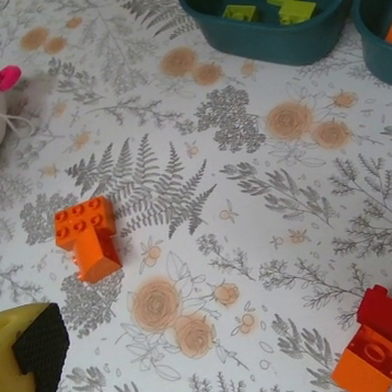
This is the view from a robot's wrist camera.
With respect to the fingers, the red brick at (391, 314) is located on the right.
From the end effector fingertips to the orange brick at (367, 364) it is 20 cm.
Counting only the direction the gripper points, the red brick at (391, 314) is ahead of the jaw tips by 13 cm.
